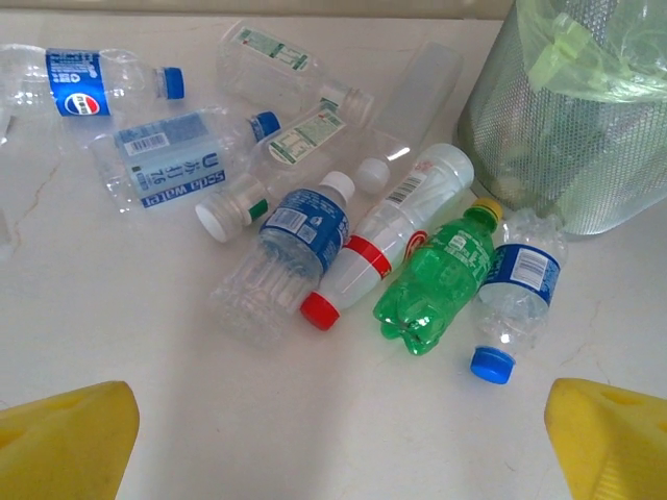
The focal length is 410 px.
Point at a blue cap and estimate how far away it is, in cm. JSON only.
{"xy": [492, 366], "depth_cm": 31.6}
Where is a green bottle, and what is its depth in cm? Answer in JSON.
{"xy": [438, 276], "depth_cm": 32.1}
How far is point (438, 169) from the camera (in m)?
0.365
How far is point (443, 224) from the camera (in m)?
0.366
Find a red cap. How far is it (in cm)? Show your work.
Pixel: (320, 311)
Endpoints: (306, 299), (331, 324)
Apparent size = sqrt((331 - 306)^2 + (324 - 299)^2) = 35 px
Physical size ≈ 2.9 cm
Distance from the camera = focal length * physical size / apparent size = 410 * 2.9 / 35 = 34.0 cm
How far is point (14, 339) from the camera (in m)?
0.300
